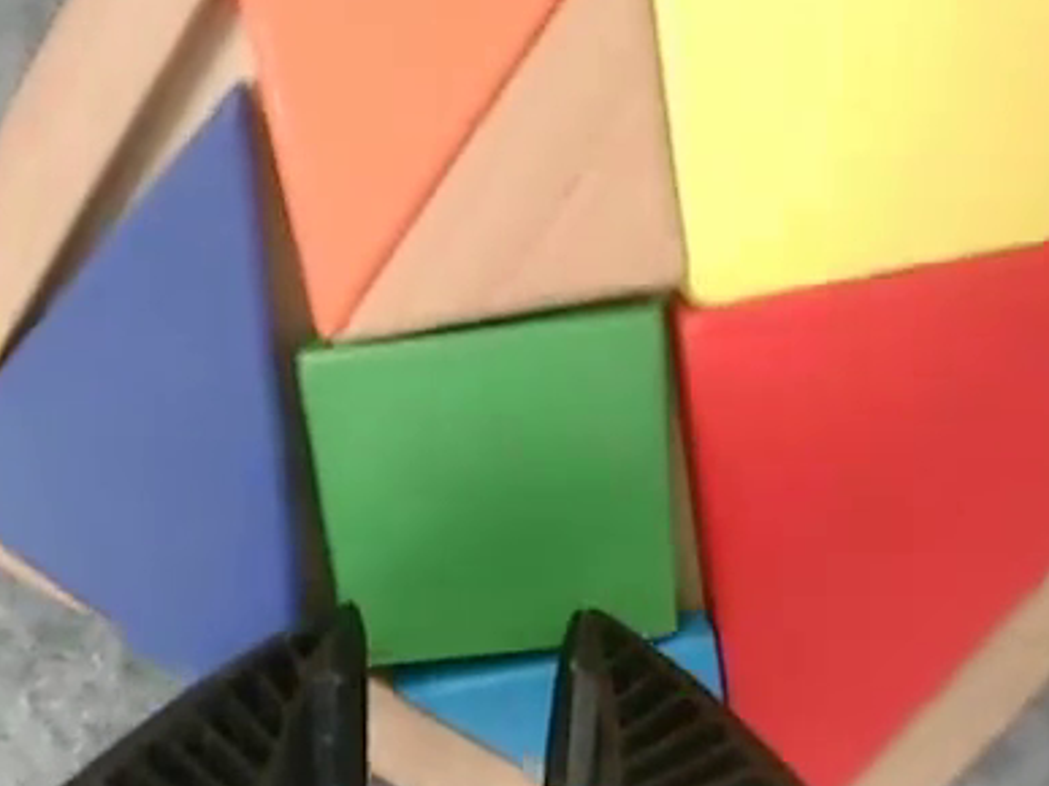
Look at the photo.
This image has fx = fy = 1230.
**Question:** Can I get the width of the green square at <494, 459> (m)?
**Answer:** 0.036 m.

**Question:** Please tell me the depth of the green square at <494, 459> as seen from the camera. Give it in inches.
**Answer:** 4.9 in.

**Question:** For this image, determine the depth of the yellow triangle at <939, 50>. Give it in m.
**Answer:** 0.111 m.

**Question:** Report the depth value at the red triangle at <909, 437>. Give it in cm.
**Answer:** 12.4 cm.

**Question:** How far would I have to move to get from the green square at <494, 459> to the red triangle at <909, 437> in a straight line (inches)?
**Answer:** 1.6 in.

